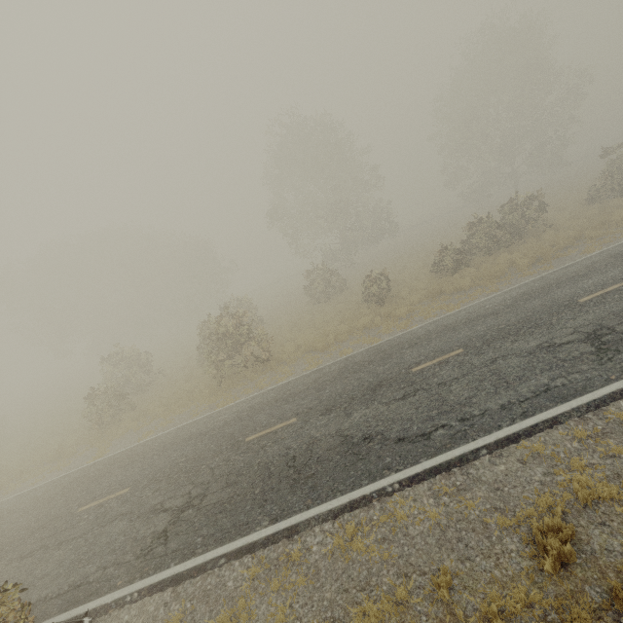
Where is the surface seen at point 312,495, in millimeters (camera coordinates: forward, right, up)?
(6957, 33, -4120)

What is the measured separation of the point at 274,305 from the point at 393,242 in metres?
21.2

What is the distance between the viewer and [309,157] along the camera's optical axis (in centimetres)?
3073

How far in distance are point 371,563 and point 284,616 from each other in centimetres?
162

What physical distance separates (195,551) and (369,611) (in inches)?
161

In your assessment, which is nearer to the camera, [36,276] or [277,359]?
[277,359]

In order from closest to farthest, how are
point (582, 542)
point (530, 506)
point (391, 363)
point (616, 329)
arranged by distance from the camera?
1. point (582, 542)
2. point (530, 506)
3. point (616, 329)
4. point (391, 363)

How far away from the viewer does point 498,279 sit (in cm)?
1546

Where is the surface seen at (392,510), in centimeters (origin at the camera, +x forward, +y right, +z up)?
(606, 158, -387)

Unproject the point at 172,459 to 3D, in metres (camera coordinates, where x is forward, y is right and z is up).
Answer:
(10.77, -4.79, -5.13)

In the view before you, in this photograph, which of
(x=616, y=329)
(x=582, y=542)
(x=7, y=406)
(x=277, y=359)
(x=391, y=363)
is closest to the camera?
(x=582, y=542)

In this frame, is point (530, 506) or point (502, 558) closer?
point (502, 558)

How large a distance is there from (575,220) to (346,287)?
15.5m

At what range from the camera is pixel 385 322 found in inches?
618

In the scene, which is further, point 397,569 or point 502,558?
point 397,569

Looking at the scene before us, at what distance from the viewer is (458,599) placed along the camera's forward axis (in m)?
4.40

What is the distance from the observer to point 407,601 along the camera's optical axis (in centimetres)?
462

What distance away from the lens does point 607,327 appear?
833cm

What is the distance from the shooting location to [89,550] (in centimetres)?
809
